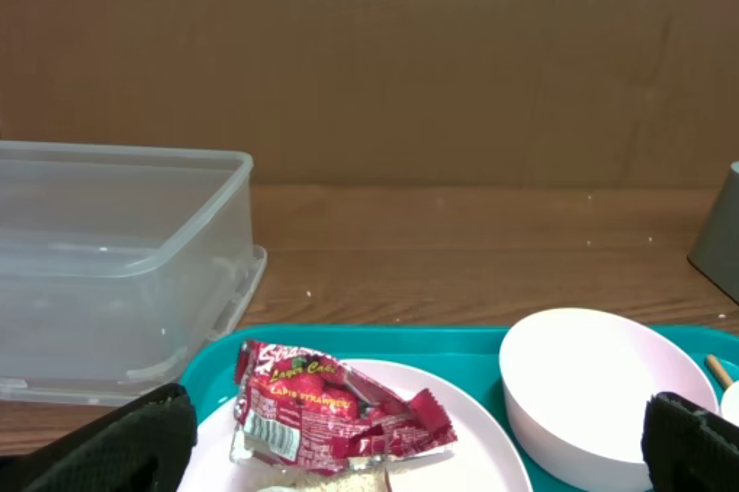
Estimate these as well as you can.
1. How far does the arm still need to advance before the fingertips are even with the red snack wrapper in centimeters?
Approx. 12.5 cm.
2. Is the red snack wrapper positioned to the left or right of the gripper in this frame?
Should be left.
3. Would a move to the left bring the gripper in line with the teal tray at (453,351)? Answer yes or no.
no
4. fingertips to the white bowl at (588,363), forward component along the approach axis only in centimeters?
Estimated 18.1 cm.
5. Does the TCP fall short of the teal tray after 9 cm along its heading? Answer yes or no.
yes
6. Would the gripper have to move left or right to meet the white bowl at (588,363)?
It's right for the white bowl at (588,363).
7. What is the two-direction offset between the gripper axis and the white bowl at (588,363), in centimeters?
Shift 11.4 cm to the right and 14.2 cm down.
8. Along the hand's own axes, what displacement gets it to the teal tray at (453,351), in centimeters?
In gripper coordinates, the offset from the fingertips to the teal tray at (453,351) is 2.4 cm to the right, 15.1 cm down and 20.5 cm forward.
